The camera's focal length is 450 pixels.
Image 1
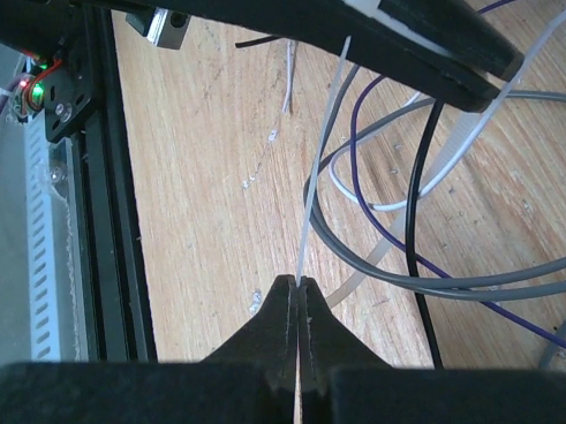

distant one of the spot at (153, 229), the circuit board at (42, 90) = The circuit board at (42, 90).
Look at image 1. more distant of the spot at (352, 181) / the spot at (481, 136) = The spot at (352, 181).
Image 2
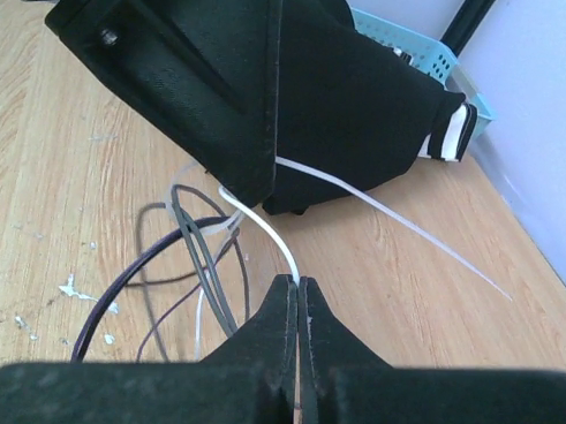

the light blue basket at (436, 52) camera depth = 69.5 centimetres.
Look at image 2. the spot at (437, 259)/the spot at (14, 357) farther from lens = The spot at (437, 259).
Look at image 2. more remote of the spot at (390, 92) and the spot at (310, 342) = The spot at (390, 92).
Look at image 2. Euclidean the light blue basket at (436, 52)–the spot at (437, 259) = 38.8 centimetres.
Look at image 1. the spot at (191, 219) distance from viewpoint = 26.6 centimetres.
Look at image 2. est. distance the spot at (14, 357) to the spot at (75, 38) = 20.7 centimetres.
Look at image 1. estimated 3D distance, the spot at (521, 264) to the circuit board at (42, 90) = 40.8 centimetres.
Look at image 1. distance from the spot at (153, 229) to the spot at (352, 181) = 14.1 centimetres.
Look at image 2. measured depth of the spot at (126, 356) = 28.2 centimetres.
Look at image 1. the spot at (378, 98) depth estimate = 20.4 centimetres.
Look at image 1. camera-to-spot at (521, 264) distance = 15.2 centimetres.
